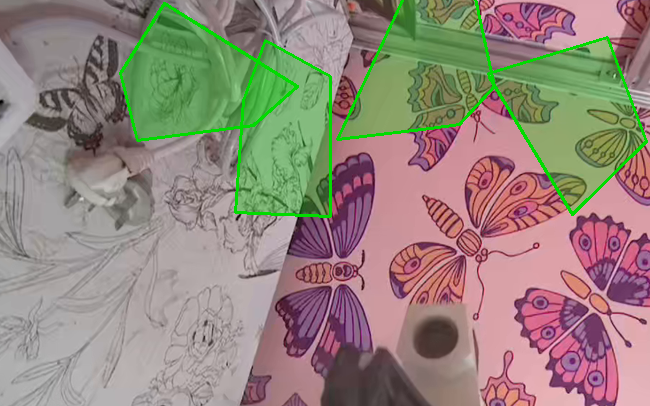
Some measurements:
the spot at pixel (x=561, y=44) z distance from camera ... 64.7 cm
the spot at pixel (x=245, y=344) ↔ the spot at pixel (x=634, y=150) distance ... 56.9 cm
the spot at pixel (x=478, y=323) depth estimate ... 61.5 cm
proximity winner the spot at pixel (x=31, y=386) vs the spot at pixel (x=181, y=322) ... the spot at pixel (x=31, y=386)
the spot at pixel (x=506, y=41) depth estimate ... 68.8 cm
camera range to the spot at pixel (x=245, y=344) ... 61.9 cm
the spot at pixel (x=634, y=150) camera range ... 61.4 cm
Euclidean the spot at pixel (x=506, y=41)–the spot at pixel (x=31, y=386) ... 65.0 cm
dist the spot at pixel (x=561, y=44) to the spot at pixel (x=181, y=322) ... 57.3 cm
